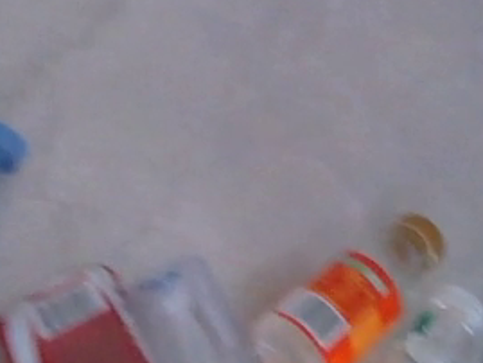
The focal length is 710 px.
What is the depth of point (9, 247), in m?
0.414
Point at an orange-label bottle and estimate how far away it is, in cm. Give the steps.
Location: (347, 309)
Edges: (320, 277), (375, 346)
Size in pixels = √((375 - 320)² + (346 - 277)²) = 88 px
Actual size ≈ 5.2 cm
Distance = focal length · actual size / size in pixels = 710 · 5.2 / 88 = 42.0 cm
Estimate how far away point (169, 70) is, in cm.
52.2
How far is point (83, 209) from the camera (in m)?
0.444
